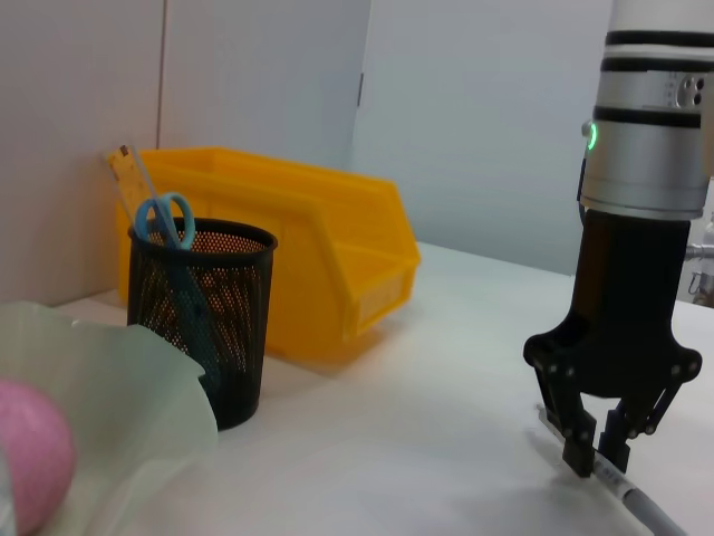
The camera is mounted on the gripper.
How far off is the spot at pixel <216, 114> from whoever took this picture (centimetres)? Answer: 65.3 centimetres
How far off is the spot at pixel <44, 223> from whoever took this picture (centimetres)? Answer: 49.8 centimetres
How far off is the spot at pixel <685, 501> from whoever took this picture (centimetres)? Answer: 37.8 centimetres
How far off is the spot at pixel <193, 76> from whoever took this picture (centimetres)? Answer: 60.8 centimetres
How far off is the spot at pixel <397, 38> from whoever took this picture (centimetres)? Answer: 90.5 centimetres
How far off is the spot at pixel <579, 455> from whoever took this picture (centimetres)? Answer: 36.7 centimetres
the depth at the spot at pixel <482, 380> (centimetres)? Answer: 49.9 centimetres
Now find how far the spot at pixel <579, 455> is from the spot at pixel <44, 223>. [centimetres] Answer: 39.2 centimetres
